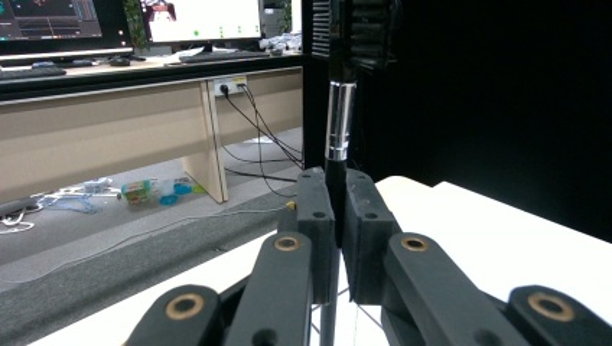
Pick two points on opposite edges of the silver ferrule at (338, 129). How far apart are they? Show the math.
True span ≈ 2.2 cm
Edge pixels: (336, 160), (343, 84)
Span in pixels = √((343 - 336)² + (160 - 84)²) = 76 px
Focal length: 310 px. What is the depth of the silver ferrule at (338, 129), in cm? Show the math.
Distance from the camera = focal length · true span / span in pixels = 310 · 2.2 / 76 = 9.0 cm
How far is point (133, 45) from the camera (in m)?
1.465
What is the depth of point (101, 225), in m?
1.496
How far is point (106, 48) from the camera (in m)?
1.403
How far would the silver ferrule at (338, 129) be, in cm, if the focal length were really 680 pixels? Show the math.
Distance from the camera = focal length · true span / span in pixels = 680 · 2.2 / 76 = 19.7 cm
